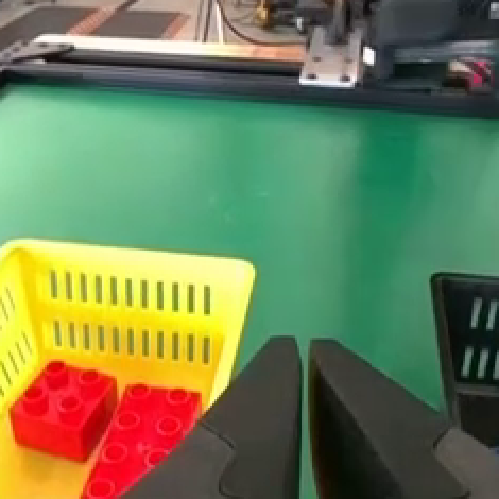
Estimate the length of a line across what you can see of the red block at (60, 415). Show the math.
Actual span ≈ 3.5 cm
Edges: (50, 451), (74, 367)
Span in the image = sqrt((74 - 50)^2 + (451 - 367)^2) = 87 px
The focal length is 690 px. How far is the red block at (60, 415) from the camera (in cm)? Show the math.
Distance = focal length * actual span / span in the image = 690 * 3.5 / 87 = 27.8 cm
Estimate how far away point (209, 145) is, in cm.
54.6
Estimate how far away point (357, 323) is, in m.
0.359
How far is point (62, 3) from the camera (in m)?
3.755
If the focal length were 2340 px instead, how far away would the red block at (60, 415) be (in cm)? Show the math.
Distance = focal length * actual span / span in the image = 2340 * 3.5 / 87 = 94.1 cm
